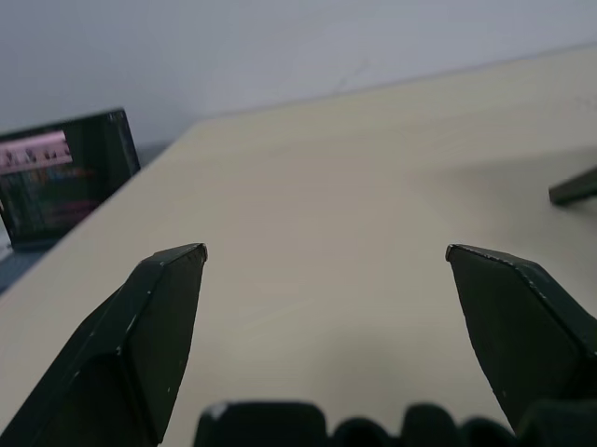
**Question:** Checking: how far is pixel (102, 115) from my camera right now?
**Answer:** Roughly 0.55 metres.

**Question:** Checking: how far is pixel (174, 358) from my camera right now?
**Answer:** Roughly 0.08 metres.

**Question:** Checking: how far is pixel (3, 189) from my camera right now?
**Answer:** Roughly 0.59 metres.

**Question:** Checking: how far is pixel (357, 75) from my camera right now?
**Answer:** Roughly 0.60 metres.

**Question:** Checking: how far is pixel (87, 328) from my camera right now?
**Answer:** Roughly 0.06 metres.

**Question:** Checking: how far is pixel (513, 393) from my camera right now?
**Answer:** Roughly 0.07 metres.

